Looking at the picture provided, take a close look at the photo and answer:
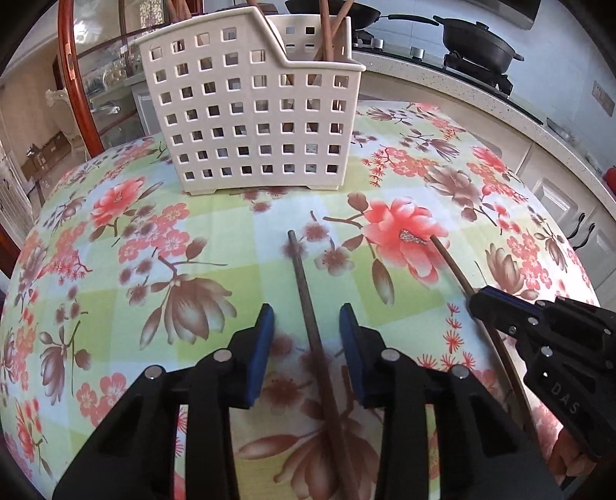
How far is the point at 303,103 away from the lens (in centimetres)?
13.3

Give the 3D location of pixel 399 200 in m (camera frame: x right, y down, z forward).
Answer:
(0.081, -0.046, 0.195)

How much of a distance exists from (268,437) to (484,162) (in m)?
0.409

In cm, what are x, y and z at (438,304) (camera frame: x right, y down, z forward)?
(8.6, 3.4, 13.7)

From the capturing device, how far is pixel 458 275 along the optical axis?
0.148m

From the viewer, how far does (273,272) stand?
0.149 metres

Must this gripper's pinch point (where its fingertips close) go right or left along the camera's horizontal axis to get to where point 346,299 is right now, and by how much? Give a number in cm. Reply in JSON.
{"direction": "right", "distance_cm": 2.4}

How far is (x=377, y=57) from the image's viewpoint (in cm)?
34.0

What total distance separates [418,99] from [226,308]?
1.696 ft

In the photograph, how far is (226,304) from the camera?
0.135 metres

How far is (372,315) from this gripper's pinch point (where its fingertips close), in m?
0.039

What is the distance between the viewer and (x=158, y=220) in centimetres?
17.6

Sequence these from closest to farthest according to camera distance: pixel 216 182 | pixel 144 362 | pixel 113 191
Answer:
pixel 144 362, pixel 216 182, pixel 113 191

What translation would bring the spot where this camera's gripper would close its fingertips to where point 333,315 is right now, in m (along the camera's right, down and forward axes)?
(0.016, 0.001, 0.002)

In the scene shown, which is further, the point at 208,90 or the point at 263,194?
the point at 263,194

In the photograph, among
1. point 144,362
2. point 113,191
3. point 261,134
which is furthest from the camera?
point 113,191

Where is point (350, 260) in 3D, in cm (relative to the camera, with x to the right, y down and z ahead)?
(2.9, 0.5, 15.6)

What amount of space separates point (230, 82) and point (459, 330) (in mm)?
217

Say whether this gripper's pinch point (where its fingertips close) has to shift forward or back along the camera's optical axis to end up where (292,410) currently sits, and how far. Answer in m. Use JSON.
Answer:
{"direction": "back", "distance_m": 0.030}

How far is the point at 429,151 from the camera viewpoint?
0.261m

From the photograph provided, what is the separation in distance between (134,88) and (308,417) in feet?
4.287

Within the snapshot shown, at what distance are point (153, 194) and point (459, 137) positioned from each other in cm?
46.0

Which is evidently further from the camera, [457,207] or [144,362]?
[457,207]

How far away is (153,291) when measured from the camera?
0.448 feet

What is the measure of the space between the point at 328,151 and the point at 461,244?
0.132 metres

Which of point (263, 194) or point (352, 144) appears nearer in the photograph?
point (263, 194)

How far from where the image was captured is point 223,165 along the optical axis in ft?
0.557
